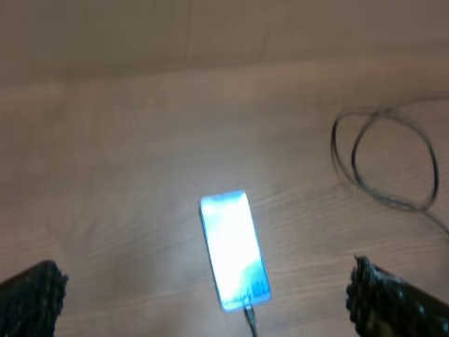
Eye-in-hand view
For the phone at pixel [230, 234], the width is 7.4 centimeters.
